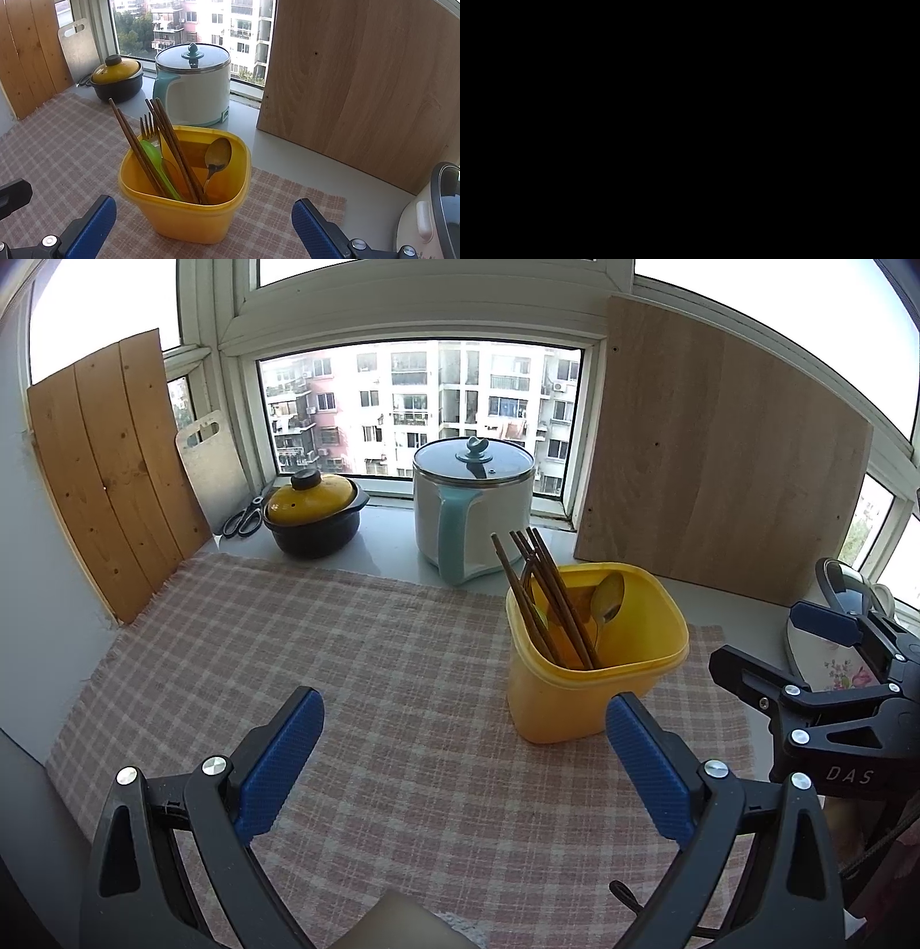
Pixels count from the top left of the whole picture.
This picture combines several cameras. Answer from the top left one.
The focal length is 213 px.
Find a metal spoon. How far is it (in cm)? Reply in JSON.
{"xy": [218, 157], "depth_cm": 28.4}
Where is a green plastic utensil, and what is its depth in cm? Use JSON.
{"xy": [158, 168], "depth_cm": 26.9}
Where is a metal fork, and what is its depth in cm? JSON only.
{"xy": [150, 129], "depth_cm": 27.6}
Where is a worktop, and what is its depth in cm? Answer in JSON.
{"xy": [373, 199], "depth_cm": 32.4}
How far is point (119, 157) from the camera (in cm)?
43.0
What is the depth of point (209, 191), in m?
0.303
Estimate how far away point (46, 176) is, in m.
0.382
